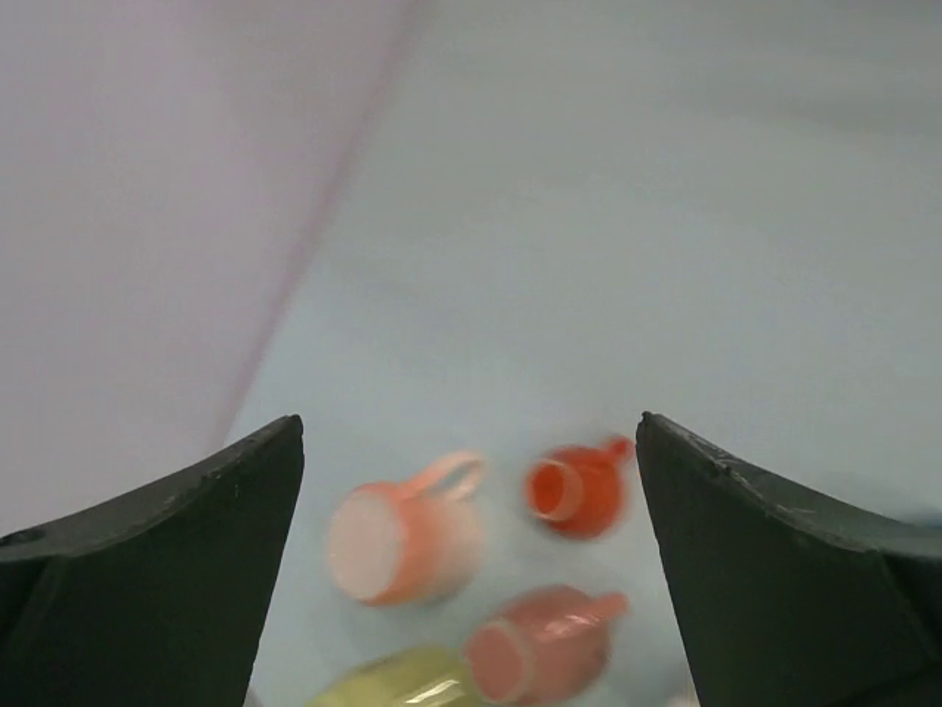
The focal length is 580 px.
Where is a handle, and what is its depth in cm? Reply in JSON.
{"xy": [459, 463], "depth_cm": 42.9}
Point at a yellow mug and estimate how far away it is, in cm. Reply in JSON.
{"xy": [423, 676], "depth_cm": 38.2}
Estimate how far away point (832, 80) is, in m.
0.374
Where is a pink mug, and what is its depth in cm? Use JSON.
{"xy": [540, 648], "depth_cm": 31.4}
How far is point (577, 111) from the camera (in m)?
0.484
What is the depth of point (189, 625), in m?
0.091
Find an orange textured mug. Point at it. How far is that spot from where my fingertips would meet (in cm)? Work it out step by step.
Where the fingertips would meet: pixel (468, 426), depth ≈ 14.9 cm
Orange textured mug: pixel (574, 489), depth ≈ 35.2 cm
Forward = object depth - fingertip depth = 35.2 - 14.9 = 20.3 cm
Right of the fingertips ≈ 6.2 cm
Down from the fingertips ≈ 6.3 cm
Distance = √(forward² + right² + down²) = √(20.3² + 6.2² + 6.3²) = 22.1 cm
